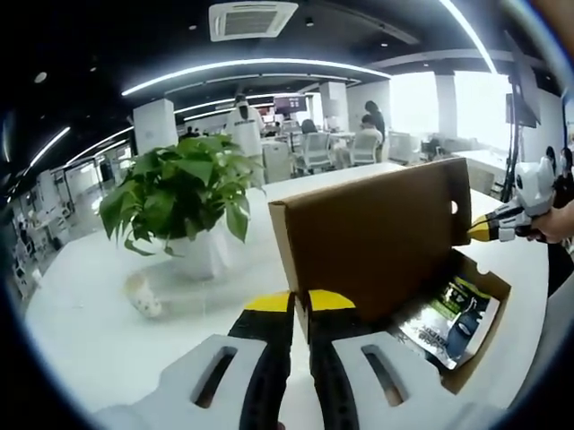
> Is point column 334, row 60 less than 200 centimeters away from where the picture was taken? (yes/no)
no
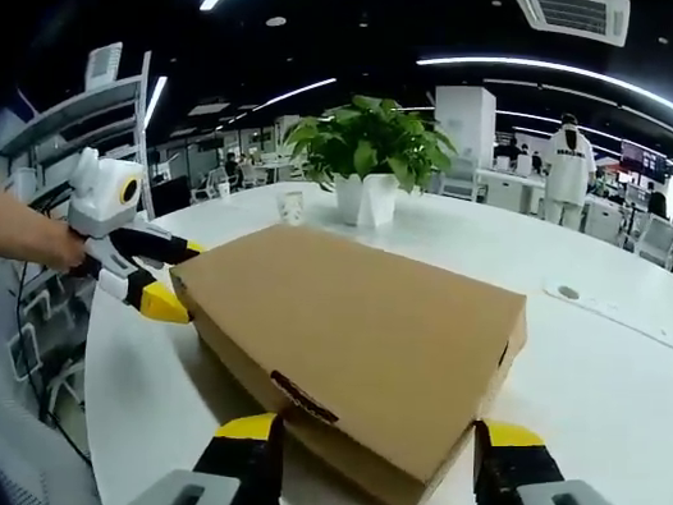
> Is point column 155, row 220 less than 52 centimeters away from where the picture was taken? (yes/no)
no
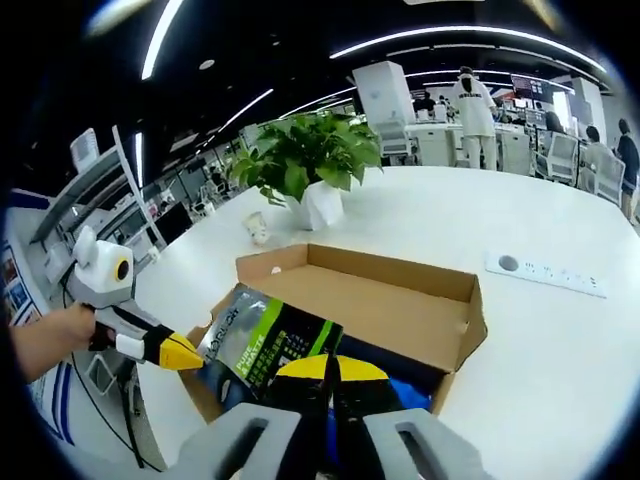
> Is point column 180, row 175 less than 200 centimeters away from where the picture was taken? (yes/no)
no
